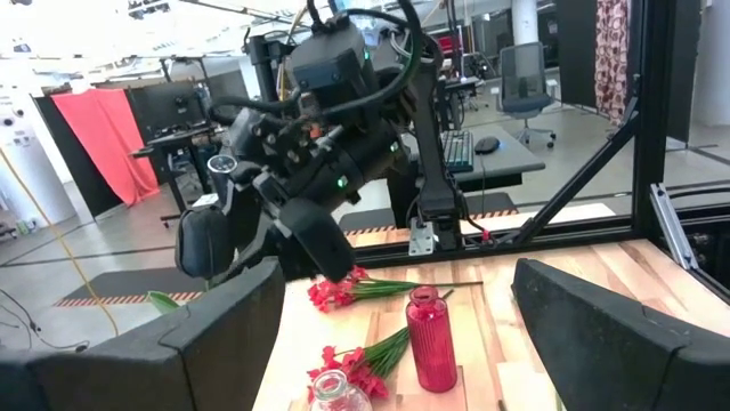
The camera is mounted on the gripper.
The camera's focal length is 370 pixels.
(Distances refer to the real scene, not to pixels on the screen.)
What's the distance between the spot at <399, 211> and the spot at <668, 290>?
=> Best guess: 0.61 m.
Give the depth of the spot at <560, 127> relative to the camera.
=> I'd estimate 4.58 m.
Range to the spot at <625, 53>?
=> I'd estimate 4.07 m.
how far apart the spot at <625, 53> and the spot at <560, 127>
=> Looks like 1.00 m.
Note to self: check how much farther the spot at <668, 290> is from the camera than the spot at <236, 322>.
=> Around 0.47 m, I think.
The spot at <222, 63> and the spot at <88, 215>: distance?
=> About 2.78 m.
distance from camera to the spot at <399, 211>?
=> Its depth is about 1.03 m.
